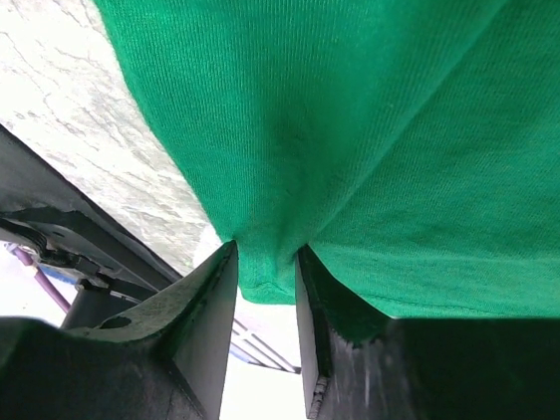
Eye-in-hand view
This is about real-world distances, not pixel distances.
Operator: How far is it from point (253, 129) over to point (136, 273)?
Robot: 6.3 inches
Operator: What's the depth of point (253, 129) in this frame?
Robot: 3.9 inches
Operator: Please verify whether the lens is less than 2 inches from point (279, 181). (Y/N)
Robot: N
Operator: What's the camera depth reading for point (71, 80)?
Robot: 4.0 inches
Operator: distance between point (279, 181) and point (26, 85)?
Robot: 3.0 inches
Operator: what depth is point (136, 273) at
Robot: 9.0 inches
